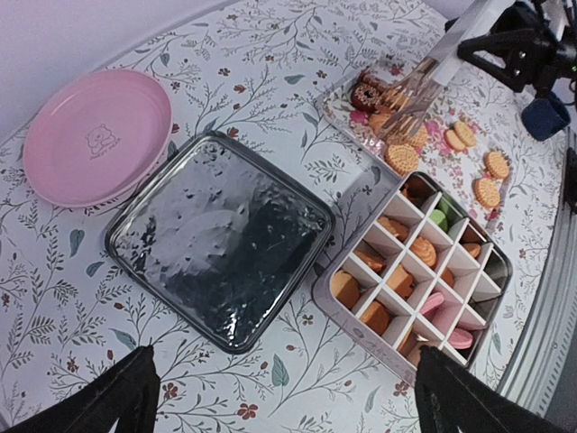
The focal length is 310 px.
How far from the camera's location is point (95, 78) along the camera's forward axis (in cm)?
32.8

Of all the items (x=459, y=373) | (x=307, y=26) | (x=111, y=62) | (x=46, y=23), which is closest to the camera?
(x=459, y=373)

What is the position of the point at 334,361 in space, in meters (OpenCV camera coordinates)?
(0.048, 0.149, 0.281)

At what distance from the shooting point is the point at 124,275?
276mm

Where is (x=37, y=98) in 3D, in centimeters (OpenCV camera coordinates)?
(-35.2, -16.1, 31.7)

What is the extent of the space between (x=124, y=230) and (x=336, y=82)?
34.6 cm

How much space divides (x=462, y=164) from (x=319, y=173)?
22.9 cm

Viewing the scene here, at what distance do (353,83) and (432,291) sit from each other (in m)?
0.303

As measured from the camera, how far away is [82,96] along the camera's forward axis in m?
0.326

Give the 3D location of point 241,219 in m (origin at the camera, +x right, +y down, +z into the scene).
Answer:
(-0.046, 0.008, 0.316)

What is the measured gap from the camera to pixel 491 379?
0.965 ft

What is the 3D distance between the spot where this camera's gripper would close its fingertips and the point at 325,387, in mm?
217

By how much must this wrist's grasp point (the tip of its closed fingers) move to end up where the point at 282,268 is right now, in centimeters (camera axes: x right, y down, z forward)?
(-0.4, 0.4, 21.1)

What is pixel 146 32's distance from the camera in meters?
0.401

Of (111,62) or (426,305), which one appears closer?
(426,305)

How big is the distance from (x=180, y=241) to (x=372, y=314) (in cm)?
20.7

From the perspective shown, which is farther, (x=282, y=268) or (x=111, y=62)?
(x=111, y=62)

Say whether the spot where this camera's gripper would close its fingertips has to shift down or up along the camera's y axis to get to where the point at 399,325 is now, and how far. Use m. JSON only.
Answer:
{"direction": "down", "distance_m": 0.057}

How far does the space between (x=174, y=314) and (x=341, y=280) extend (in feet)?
0.541

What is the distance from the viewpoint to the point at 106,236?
279mm

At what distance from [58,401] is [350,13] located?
0.753 meters

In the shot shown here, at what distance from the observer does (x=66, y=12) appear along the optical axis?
266mm

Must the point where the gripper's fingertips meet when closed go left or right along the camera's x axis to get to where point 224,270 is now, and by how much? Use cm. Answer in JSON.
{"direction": "left", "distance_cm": 6.1}

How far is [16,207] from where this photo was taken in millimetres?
273

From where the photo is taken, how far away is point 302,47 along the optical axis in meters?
0.440

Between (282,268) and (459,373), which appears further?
(282,268)

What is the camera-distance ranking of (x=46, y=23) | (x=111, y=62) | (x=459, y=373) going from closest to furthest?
(x=459, y=373), (x=46, y=23), (x=111, y=62)
